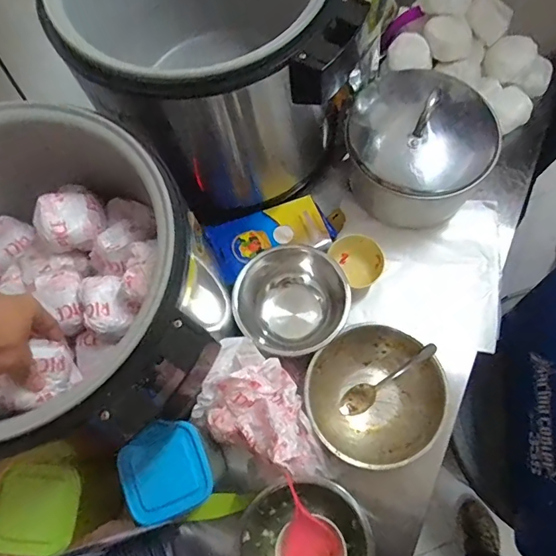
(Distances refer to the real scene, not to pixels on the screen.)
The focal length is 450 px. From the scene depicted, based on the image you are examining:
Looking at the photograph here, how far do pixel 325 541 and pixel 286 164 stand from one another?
0.567m

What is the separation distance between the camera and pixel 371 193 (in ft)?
2.532

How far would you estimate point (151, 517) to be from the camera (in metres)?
0.510

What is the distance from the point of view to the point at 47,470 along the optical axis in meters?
0.540

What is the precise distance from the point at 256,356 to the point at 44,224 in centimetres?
29.8

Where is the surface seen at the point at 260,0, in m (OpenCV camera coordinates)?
(-0.027, -0.454, 0.762)

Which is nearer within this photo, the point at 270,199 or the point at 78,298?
the point at 78,298

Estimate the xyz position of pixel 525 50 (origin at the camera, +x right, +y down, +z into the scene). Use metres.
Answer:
(0.421, -0.387, 0.760)

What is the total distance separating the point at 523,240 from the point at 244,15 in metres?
1.245

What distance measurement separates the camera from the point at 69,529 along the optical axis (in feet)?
1.691

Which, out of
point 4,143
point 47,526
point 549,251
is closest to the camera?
point 47,526

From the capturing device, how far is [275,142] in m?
0.721

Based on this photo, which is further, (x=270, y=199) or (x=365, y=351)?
(x=270, y=199)

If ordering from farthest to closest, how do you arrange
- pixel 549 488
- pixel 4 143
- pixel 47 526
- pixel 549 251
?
pixel 549 251, pixel 549 488, pixel 4 143, pixel 47 526

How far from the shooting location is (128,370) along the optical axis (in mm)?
412

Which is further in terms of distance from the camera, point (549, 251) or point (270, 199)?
point (549, 251)

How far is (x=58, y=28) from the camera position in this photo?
1.791 feet

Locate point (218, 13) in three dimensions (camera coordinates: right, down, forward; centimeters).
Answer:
(-9.5, -42.8, 75.8)

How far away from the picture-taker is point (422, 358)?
0.623m

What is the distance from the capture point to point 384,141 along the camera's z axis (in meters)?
0.740

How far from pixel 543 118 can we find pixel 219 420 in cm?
75.8

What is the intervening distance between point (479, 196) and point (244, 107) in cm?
42.5

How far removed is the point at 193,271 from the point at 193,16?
0.497 metres
